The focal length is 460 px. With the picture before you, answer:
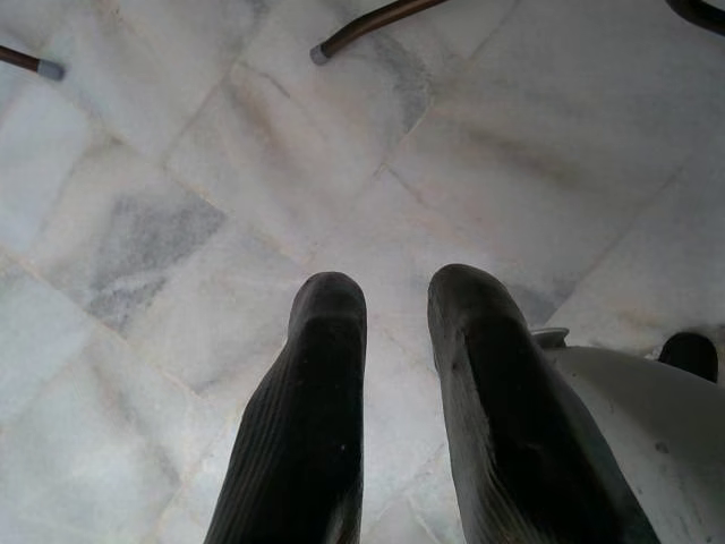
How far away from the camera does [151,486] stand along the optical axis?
679 millimetres

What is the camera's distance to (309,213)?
65.7 cm

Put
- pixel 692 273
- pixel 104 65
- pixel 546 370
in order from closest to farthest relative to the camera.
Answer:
pixel 546 370, pixel 692 273, pixel 104 65

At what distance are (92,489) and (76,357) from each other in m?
0.199

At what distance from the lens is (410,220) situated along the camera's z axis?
64.1cm

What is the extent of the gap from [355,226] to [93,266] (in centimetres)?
40.2

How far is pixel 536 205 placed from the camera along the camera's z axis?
24.47 inches

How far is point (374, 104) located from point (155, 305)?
432 millimetres

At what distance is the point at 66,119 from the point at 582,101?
753mm

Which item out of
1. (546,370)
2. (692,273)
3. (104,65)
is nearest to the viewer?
(546,370)

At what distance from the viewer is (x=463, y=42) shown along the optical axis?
24.92 inches

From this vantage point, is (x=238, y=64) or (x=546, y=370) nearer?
(x=546, y=370)

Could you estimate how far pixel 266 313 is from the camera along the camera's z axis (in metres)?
0.662

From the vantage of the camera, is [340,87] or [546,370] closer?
[546,370]

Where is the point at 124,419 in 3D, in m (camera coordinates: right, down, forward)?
(-0.361, 0.221, 0.685)

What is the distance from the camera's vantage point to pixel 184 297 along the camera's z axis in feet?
2.217

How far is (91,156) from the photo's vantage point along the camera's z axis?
0.694m

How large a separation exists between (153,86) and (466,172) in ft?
1.569

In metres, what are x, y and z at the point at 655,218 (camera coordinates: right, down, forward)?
(0.382, -0.070, 0.605)

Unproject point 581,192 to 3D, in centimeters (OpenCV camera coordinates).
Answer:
(28.9, -10.6, 61.5)

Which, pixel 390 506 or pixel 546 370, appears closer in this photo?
pixel 546 370

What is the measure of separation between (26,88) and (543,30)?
770mm

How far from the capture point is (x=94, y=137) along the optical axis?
0.694 m
